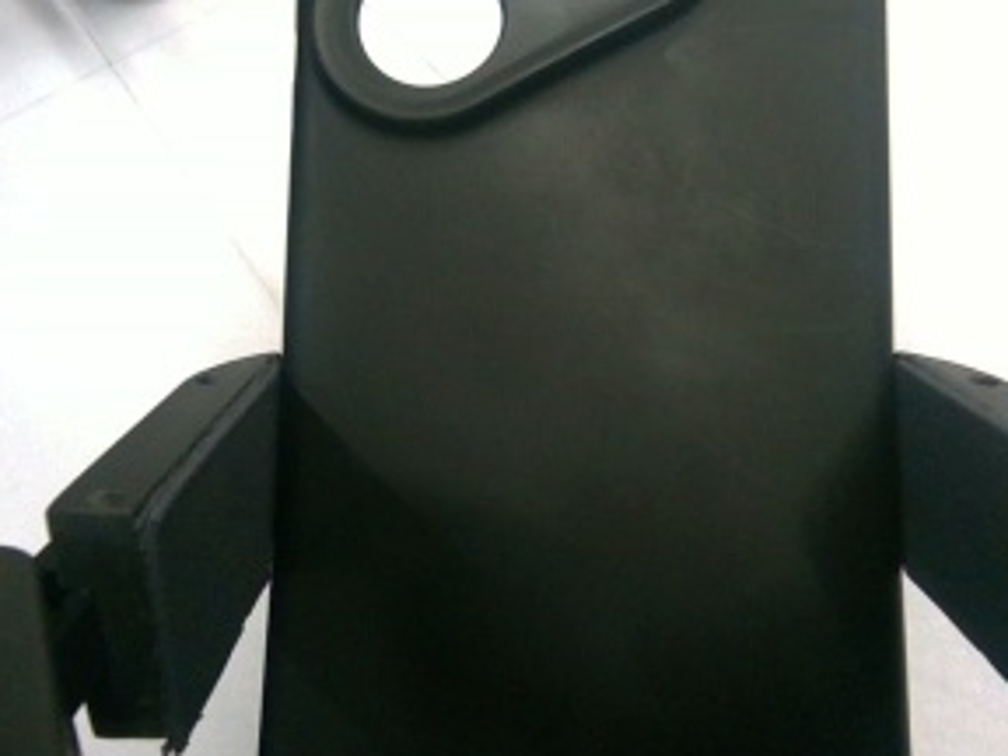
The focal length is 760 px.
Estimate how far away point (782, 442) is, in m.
0.077
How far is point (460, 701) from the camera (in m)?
0.076
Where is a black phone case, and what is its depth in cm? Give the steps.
Position in the image: (586, 572)
Edges: (285, 360), (887, 360)
Apparent size = 887 − 285 = 602 px
Real size ≈ 6.3 cm
Depth = focal length × real size ÷ apparent size = 760 × 6.3 ÷ 602 = 8.0 cm
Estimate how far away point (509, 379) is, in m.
0.077
